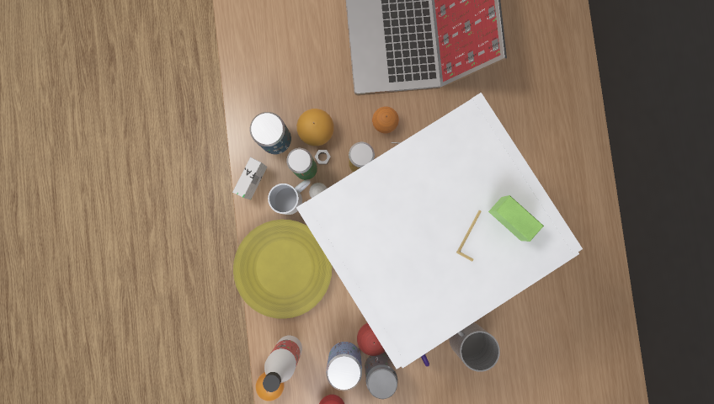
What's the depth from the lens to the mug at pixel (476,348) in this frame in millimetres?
1034 millimeters

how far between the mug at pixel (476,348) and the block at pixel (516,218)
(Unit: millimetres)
540 millimeters

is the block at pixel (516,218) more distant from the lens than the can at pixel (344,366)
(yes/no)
No

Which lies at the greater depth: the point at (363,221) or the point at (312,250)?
The point at (312,250)

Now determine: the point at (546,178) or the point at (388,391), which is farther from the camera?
The point at (546,178)

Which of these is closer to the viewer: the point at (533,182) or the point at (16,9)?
The point at (533,182)

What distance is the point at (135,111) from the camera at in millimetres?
1754 millimeters

